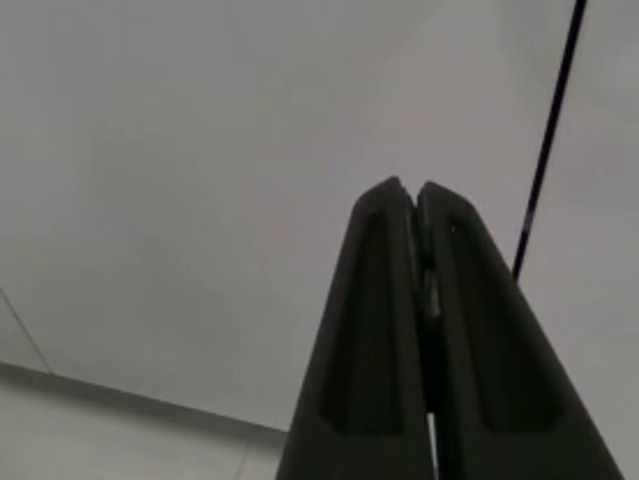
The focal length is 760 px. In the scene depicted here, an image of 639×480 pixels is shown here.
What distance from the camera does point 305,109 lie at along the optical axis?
38.1 cm

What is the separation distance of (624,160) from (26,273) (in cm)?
45.9

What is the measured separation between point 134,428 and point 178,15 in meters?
0.514

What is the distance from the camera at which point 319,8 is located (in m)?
0.331

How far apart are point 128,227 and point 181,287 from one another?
0.064m

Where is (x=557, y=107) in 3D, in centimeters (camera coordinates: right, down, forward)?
(11.0, -6.1, 33.8)

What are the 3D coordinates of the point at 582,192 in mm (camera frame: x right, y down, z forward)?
(134, -24, 372)

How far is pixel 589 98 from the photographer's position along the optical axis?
32.7 centimetres

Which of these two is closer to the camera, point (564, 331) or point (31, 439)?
point (564, 331)

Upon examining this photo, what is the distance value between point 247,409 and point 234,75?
38.8 cm

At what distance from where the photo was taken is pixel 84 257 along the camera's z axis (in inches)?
21.94

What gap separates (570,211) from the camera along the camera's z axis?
38.5 cm

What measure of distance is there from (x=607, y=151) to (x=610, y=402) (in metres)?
0.234

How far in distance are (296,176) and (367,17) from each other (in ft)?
0.386

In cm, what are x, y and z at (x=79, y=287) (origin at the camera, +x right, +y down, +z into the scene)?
(-18.7, 3.7, 59.4)

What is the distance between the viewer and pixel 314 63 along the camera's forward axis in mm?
356

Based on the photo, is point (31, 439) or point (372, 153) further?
point (31, 439)

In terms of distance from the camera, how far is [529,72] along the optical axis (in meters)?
0.326

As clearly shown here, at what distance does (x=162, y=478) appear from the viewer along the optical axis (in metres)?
0.733

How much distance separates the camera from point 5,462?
29.65 inches
